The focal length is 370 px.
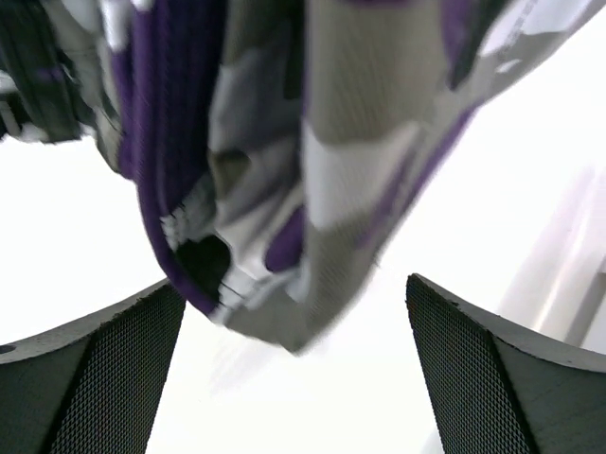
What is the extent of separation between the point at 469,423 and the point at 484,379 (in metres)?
0.02

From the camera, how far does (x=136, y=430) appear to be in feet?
0.35

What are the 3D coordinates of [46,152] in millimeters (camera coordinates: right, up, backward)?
(-170, 51, -243)

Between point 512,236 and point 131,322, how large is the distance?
28.1 cm

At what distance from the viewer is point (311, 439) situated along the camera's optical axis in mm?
231

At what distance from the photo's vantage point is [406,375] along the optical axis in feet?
0.82

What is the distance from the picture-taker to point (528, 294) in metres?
0.28

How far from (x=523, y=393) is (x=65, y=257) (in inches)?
9.82

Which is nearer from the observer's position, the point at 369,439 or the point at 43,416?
the point at 43,416

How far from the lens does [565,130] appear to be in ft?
1.05

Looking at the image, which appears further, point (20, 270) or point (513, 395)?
point (20, 270)

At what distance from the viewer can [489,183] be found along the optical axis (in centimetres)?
29.5

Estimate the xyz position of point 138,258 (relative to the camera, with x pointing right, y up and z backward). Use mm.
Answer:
(-106, -18, -238)

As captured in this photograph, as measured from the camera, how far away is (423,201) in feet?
0.92

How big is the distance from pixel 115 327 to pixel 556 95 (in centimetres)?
39.0

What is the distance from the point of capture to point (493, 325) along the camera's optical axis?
92mm

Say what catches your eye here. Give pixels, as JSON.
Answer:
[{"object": "printed trousers", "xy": [283, 142]}]

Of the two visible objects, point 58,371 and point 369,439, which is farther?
point 369,439
